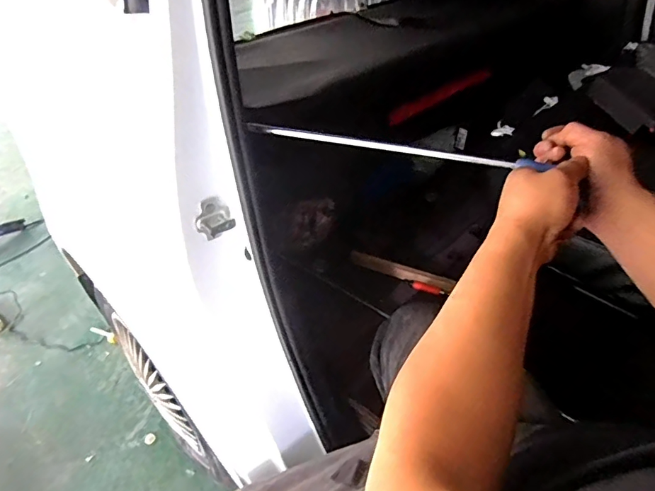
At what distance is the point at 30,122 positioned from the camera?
1138 millimetres

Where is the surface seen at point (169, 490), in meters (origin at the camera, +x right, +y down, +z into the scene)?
(-0.454, 0.705, 1.292)

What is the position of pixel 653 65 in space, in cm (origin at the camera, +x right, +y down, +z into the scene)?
(83.5, -46.1, 115.0)

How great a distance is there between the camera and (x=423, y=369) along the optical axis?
0.335m

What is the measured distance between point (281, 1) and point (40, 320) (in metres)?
1.526

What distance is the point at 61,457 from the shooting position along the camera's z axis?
4.595ft

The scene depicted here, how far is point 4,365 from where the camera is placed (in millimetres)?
1633

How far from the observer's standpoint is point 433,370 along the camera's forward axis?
1.085 feet

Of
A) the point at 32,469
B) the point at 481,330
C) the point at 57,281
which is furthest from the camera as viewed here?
the point at 57,281

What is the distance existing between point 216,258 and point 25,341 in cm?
146.9

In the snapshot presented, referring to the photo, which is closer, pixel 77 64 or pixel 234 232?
pixel 234 232

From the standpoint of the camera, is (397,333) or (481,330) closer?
(481,330)

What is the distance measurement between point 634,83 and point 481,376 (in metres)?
0.873

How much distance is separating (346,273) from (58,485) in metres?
1.080

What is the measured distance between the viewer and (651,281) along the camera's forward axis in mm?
428

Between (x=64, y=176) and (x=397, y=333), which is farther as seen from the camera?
(x=64, y=176)

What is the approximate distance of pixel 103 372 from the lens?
159.9 centimetres

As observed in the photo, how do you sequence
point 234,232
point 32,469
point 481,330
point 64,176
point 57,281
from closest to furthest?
point 481,330, point 234,232, point 64,176, point 32,469, point 57,281

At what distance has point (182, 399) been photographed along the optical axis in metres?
0.836

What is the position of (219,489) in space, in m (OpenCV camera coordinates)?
(-0.308, 0.695, 1.277)

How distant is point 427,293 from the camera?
101.5 cm

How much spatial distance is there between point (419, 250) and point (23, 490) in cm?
135.5

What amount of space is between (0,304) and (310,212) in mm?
1501
